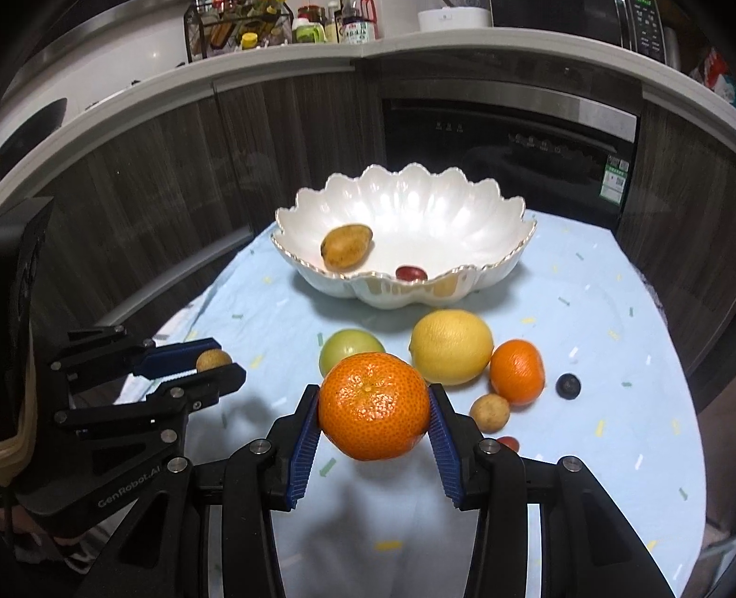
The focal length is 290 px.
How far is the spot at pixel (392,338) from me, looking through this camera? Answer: 24.4 centimetres.
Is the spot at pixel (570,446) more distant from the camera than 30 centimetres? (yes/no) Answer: No.
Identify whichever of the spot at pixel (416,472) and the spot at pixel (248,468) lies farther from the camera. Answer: The spot at pixel (416,472).
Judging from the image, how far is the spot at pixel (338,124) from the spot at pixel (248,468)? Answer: 72.9 centimetres.
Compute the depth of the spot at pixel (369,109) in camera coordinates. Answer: 63.7 centimetres.
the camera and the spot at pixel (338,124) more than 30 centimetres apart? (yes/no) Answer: Yes.
